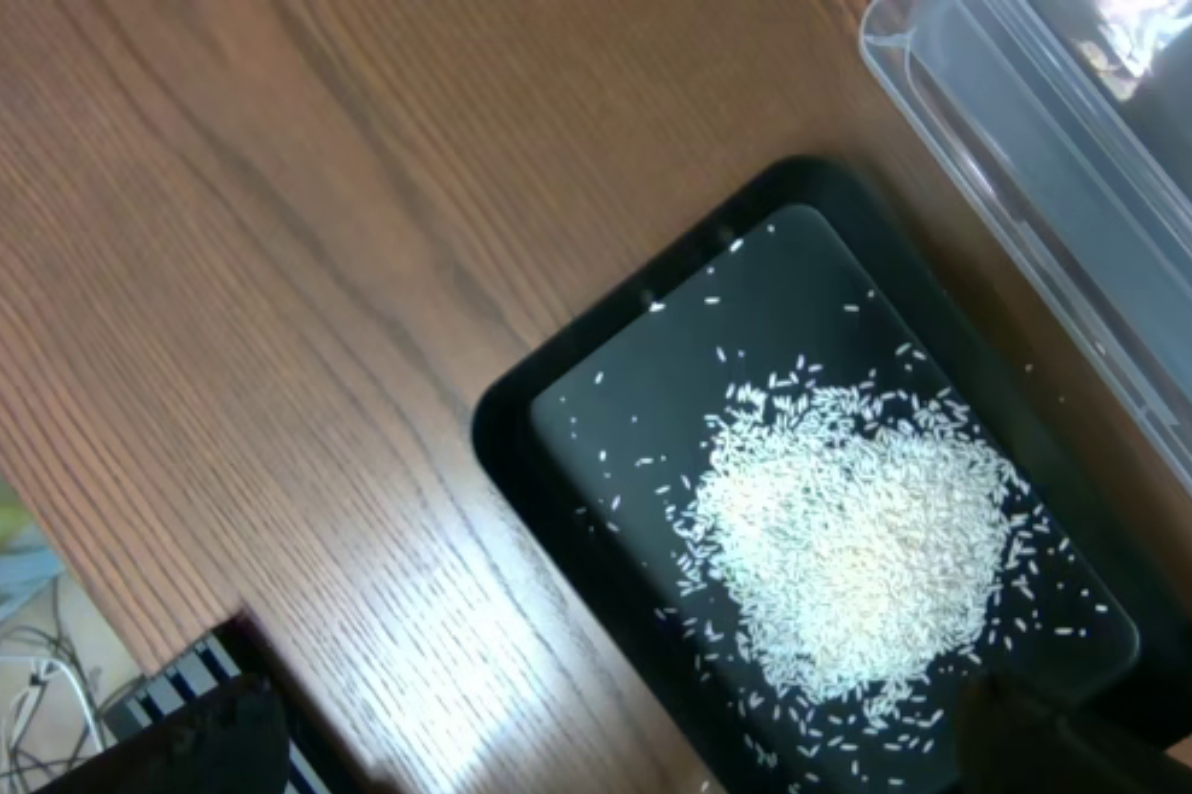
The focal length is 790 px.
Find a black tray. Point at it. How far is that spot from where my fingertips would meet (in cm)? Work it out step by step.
Where the fingertips would meet: pixel (605, 713), depth ≈ 9.5 cm
Black tray: pixel (792, 278), depth ≈ 34.2 cm
Forward = object depth − fingertip depth = 34.2 − 9.5 = 24.7 cm
Right of the fingertips ≈ 7.9 cm
Down from the fingertips ≈ -10.2 cm
Distance = √(forward² + right² + down²) = √(24.7² + 7.9² + (-10.2)²) = 27.9 cm
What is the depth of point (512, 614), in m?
0.369
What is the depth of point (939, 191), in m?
0.335
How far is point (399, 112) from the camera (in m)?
0.362
